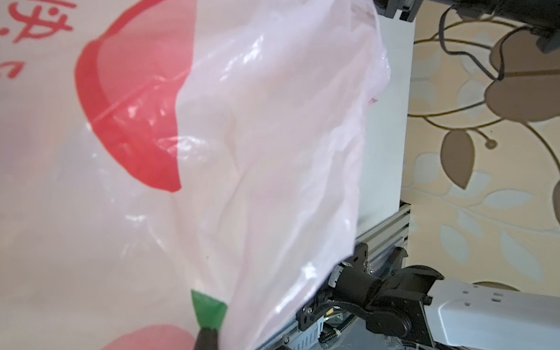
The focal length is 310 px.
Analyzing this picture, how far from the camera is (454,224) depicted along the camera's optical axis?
28.94 inches

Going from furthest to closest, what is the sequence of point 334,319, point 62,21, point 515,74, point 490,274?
point 490,274
point 515,74
point 334,319
point 62,21

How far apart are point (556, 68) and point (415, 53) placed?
0.718ft

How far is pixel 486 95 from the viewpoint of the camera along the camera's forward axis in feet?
2.207

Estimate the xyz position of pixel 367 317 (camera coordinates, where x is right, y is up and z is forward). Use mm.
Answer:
(116, -187, 475)

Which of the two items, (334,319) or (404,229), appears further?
(404,229)

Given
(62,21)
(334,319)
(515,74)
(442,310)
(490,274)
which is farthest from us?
(490,274)

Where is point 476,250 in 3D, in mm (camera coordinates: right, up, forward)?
(379, -142, 718)

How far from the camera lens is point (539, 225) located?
65.4 centimetres

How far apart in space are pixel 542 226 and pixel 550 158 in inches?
4.38

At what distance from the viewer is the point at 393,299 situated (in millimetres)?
446

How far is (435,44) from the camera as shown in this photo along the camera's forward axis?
0.713 m

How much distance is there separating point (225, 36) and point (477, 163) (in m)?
0.714

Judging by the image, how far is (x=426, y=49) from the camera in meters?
0.724

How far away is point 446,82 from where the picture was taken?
709mm

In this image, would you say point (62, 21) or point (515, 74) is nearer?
point (62, 21)

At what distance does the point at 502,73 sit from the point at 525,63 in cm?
3.1

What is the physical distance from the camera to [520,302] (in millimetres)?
391

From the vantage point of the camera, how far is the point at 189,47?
3.71 inches

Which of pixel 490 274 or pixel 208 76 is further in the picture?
pixel 490 274

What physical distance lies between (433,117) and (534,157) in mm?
172

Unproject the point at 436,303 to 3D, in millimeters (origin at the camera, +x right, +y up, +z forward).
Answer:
(180, -144, 419)

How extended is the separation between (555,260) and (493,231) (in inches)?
3.51
